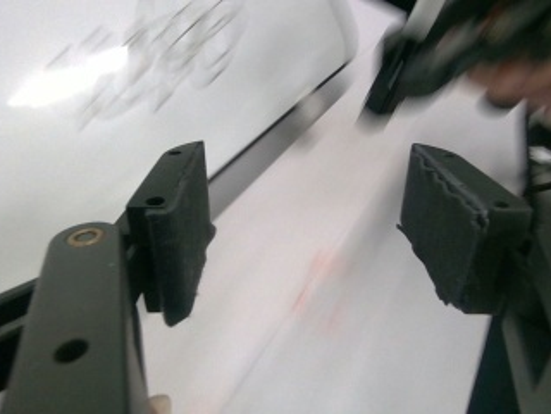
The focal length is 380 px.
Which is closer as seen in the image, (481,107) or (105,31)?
(105,31)

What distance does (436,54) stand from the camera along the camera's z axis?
157 millimetres

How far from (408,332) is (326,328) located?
0.05 m

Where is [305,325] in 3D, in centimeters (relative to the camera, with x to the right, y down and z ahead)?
(1.8, 6.8, 21.6)

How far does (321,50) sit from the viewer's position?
32.0 centimetres

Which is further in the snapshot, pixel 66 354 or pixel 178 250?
pixel 178 250

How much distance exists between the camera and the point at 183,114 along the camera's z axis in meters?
0.22

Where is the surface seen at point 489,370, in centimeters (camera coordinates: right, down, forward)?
(13.1, 10.0, 22.3)

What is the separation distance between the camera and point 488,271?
77 mm

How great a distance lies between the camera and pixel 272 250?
24.2cm

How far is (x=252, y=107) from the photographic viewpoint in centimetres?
25.5

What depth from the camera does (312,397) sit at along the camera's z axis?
0.632 ft

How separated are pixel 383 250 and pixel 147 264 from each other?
0.21 m

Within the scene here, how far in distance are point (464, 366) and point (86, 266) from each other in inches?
9.09

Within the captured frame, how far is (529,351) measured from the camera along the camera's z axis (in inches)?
2.54

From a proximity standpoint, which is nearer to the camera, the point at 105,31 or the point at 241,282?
the point at 105,31

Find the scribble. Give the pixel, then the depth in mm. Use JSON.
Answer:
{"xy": [159, 52], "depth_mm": 211}

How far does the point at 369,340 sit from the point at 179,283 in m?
0.17
